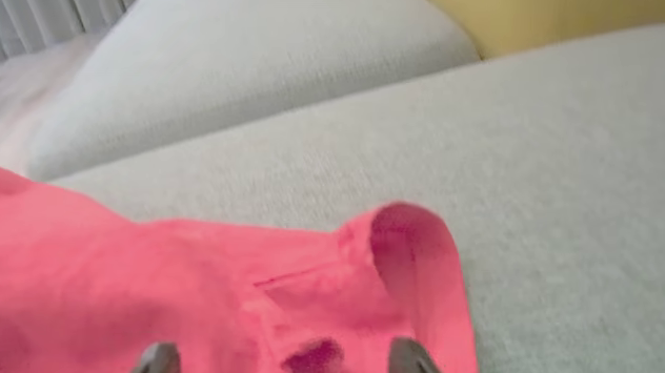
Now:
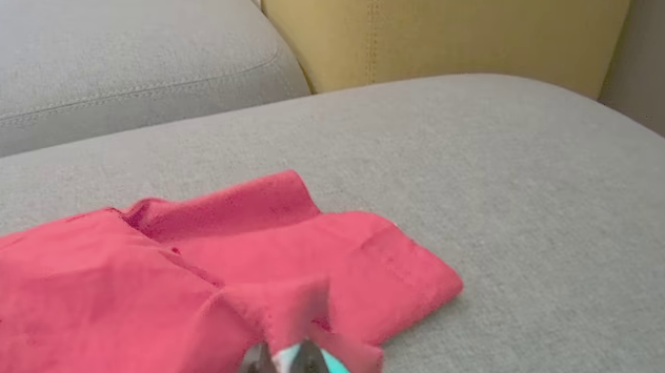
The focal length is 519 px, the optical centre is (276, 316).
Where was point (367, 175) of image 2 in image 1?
[595, 101]
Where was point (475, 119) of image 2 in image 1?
out of view
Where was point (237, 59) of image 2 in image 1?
[412, 40]
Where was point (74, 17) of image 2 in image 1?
[254, 22]
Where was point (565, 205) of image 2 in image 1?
out of view
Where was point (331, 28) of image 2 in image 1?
out of view
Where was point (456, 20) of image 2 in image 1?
out of view
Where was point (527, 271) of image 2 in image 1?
out of view
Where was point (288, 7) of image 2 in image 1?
out of view
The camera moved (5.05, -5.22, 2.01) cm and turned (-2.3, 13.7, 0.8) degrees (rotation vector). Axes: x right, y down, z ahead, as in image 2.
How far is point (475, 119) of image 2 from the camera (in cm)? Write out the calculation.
Match in image 1: out of view, so can't triangulate
Depth: about 32.9 cm
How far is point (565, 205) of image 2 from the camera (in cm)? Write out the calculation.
Match in image 1: out of view, so can't triangulate
Depth: about 25.3 cm
